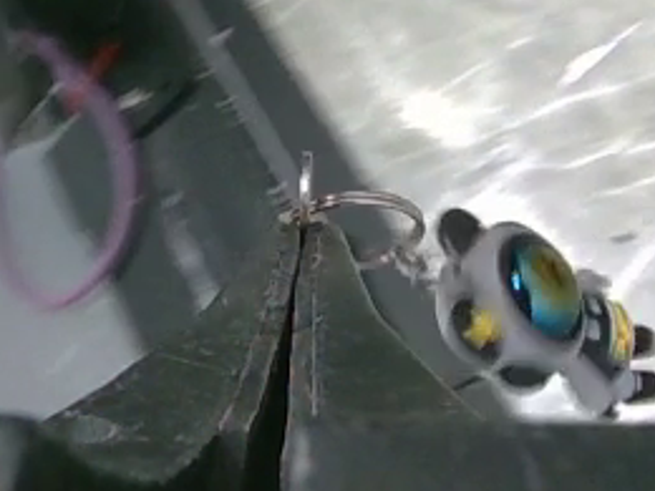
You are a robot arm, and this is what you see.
How far into the scene is point x=346, y=225, counting from the camera, in mm? No need to be exact. Tell me briefly.
Answer:
Estimated at 484mm.
How far into the scene is point x=245, y=134, counting from the camera, in mm? No need to be exact. Tell me briefly.
Answer:
Estimated at 531mm.
How far into the scene is point x=66, y=396, counting from the camera, in mm? No need to be exact. Tell me briefly.
Answer:
Estimated at 566mm.
How far into the scene is point x=323, y=91, counting from the camera, in mm? No need to be exact. Tell me briefly.
Answer:
Estimated at 506mm.
How far into the scene is point x=34, y=142, counting from the camera, in mm? No need to be exact. Tell me briefly.
Answer:
Estimated at 608mm.
How far into the scene is point x=565, y=119, counting from the camera, in mm? No need to be exact. Tell me briefly.
Answer:
Estimated at 428mm.
Point x=326, y=26 — depth, in mm? No need to be exact. Tell me briefly.
Answer:
Roughly 512mm.
